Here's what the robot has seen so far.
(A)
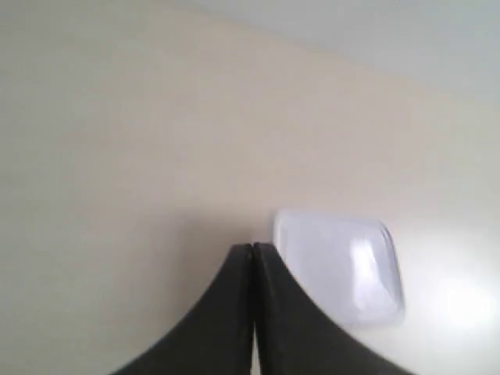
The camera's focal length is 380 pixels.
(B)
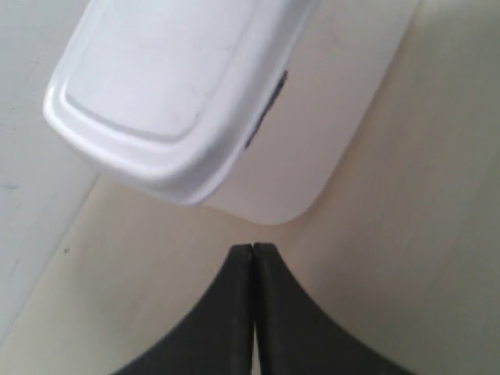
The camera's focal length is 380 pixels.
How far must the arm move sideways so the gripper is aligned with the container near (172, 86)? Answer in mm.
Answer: left 27 millimeters
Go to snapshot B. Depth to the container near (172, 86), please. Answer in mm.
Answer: about 126 millimeters
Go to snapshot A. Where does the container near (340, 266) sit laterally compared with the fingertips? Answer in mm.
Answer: right 121 millimeters
